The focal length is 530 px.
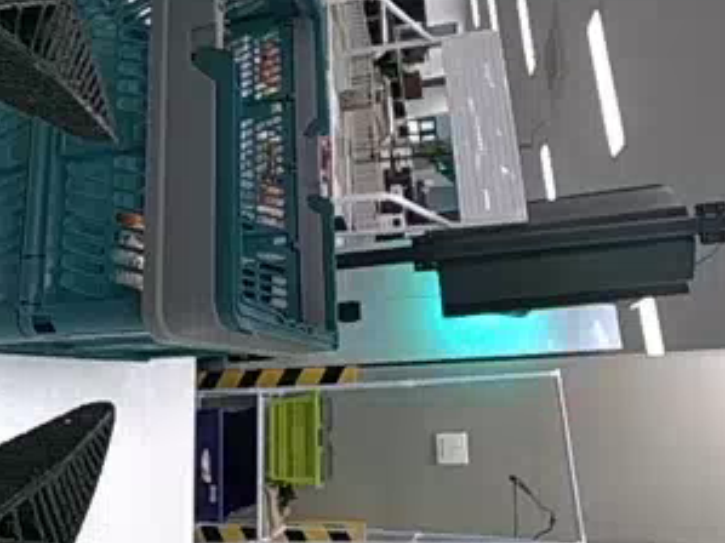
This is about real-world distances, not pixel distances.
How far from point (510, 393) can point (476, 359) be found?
0.634ft

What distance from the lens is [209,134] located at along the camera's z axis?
1.043 feet

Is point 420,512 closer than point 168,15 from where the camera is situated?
No

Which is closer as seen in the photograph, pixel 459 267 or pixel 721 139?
pixel 459 267

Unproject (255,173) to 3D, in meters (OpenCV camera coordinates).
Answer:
(-0.131, -0.120, 0.636)

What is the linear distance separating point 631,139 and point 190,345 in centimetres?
451.3

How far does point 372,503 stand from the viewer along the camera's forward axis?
216.1 cm

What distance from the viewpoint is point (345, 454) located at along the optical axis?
2227mm

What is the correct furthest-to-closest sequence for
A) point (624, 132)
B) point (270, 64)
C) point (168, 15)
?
point (624, 132) > point (270, 64) > point (168, 15)

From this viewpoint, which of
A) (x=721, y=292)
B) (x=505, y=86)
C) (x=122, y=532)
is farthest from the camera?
(x=721, y=292)

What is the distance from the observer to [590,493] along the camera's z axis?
2054 millimetres

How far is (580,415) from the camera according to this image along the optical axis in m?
2.12

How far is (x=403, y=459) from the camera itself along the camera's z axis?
2.18m

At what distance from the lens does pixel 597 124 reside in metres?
4.88

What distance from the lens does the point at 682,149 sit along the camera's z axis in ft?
11.33

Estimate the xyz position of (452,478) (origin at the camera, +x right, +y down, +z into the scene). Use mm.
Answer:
(354, 830, 2138)

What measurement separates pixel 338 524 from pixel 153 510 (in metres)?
1.68

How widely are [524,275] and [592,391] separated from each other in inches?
32.29

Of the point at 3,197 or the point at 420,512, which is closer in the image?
the point at 3,197

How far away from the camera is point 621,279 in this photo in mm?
1575

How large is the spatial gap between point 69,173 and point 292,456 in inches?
69.79

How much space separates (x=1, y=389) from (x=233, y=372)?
200.6 cm

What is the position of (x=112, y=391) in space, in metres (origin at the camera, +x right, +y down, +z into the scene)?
(-0.277, 0.133, 0.563)
